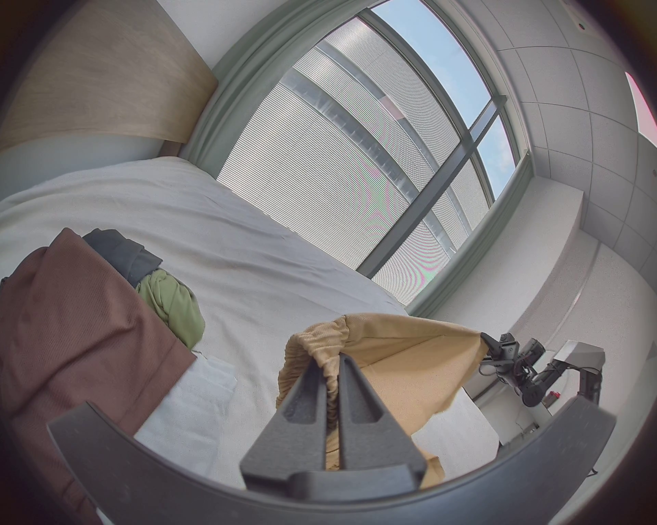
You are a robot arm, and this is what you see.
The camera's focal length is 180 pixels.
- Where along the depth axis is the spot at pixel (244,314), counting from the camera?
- It's about 0.330 metres away.
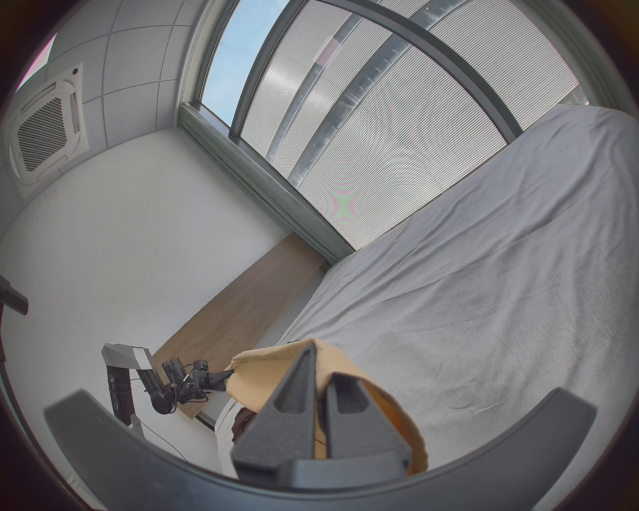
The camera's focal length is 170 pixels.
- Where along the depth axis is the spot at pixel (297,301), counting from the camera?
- It's about 1.269 metres away.
